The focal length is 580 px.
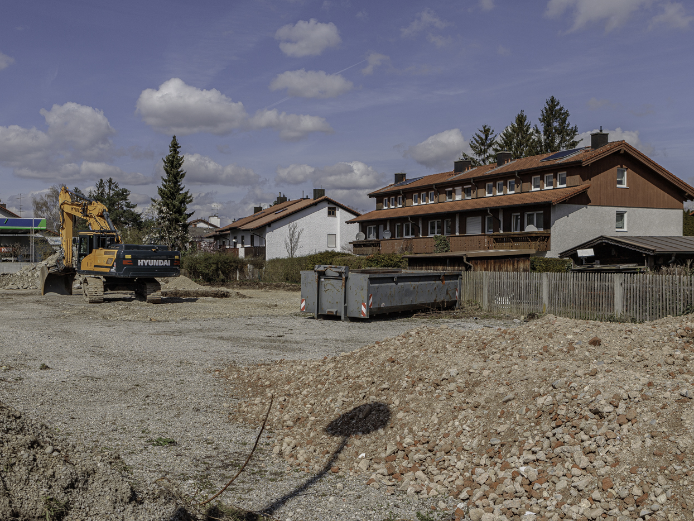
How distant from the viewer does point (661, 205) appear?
3795cm

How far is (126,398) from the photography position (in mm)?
8329

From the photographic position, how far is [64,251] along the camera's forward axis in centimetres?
2631

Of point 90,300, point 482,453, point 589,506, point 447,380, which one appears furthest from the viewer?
point 90,300

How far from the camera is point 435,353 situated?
8383 millimetres

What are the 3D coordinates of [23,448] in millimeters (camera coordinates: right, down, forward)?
(-2181, 1263, 3750)

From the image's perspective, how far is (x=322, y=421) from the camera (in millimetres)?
7009

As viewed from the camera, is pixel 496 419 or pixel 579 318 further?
pixel 579 318

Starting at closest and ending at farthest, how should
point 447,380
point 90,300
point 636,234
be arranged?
point 447,380 → point 90,300 → point 636,234

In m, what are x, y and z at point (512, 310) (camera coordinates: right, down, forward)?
(5.90, 1.81, 20.93)

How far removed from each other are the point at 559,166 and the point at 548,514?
33662mm

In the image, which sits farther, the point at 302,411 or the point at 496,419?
the point at 302,411

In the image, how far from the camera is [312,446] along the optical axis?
636cm

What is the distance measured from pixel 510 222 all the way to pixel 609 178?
20.3 feet

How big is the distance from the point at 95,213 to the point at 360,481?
22274 millimetres

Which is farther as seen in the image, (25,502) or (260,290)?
(260,290)

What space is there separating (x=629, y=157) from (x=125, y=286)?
1189 inches

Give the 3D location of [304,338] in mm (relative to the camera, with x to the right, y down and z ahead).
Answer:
(-1133, 2076, 15311)

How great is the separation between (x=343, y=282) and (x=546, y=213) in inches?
755

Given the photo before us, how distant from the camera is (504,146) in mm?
60798

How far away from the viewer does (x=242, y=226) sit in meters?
55.8

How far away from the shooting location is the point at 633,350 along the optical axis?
793 cm

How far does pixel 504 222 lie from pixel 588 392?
106ft
